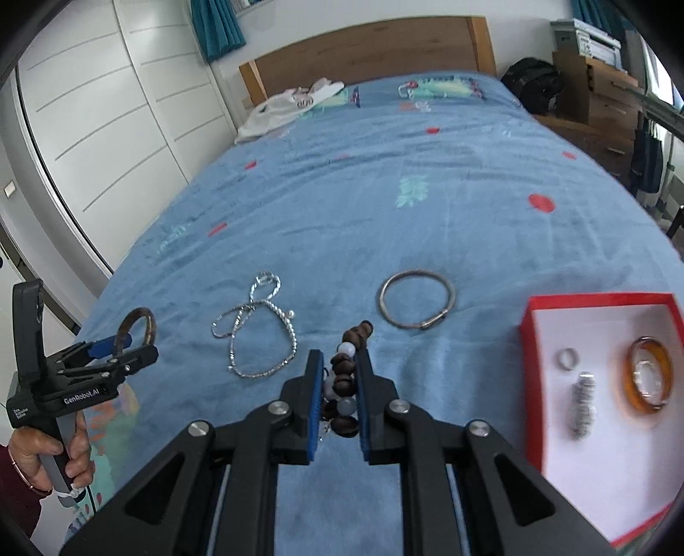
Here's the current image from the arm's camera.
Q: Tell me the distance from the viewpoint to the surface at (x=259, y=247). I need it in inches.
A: It's roughly 14 in from the lens.
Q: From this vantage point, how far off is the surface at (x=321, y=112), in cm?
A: Maybe 101 cm.
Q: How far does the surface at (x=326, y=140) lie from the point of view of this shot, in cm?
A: Roughly 68 cm.
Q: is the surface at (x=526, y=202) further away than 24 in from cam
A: No
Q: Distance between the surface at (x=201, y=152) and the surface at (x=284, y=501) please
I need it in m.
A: Close to 1.77 m.
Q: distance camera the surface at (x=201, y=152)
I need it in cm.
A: I'd estimate 134 cm.
